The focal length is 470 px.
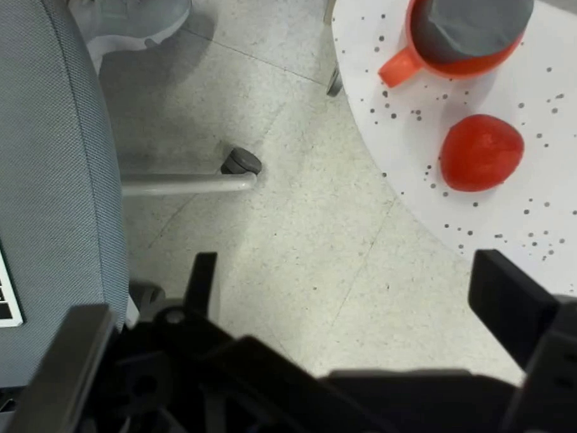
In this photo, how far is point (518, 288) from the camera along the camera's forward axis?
13.5cm

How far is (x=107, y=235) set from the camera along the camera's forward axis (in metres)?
0.452

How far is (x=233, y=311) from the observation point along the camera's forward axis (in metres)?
0.987

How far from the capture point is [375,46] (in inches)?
11.12

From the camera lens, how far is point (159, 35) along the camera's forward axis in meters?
0.688

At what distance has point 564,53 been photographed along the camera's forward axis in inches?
10.80

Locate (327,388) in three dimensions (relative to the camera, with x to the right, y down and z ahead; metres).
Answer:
(0.007, 0.030, 0.082)

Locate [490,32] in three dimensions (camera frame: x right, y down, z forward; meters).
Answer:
(0.091, -0.083, 0.214)

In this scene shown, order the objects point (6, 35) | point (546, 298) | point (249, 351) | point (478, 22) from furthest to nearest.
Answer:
point (6, 35) > point (478, 22) > point (546, 298) > point (249, 351)

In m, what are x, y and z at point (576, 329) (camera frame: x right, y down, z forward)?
(0.067, 0.026, 0.111)

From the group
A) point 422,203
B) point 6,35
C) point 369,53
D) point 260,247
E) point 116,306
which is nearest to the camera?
point 369,53

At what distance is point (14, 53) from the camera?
1.306 feet

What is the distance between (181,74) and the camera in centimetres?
85.5

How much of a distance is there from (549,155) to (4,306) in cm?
51.2

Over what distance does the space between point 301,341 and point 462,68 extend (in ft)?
2.715

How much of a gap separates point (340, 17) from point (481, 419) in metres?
0.249

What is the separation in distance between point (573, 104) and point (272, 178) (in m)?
0.641

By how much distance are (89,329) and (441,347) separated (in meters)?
0.972

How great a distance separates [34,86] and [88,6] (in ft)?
0.997

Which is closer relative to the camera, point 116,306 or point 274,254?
point 116,306

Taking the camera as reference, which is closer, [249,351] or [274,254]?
[249,351]

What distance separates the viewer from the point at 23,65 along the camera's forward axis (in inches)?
15.79

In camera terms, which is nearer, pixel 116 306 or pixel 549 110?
pixel 549 110
